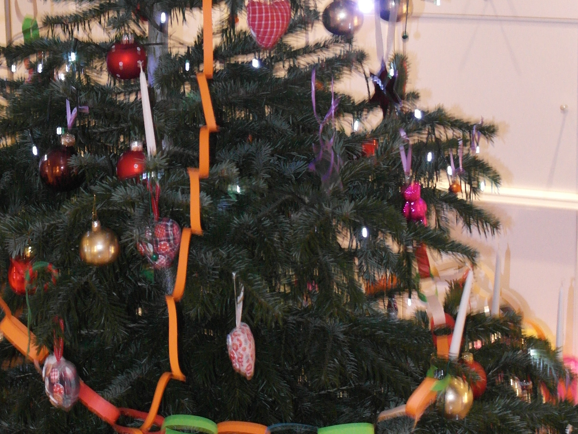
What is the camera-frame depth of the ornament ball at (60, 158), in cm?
320.0
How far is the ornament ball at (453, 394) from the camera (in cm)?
320.0
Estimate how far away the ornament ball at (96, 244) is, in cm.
320.0
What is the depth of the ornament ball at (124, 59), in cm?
292.9
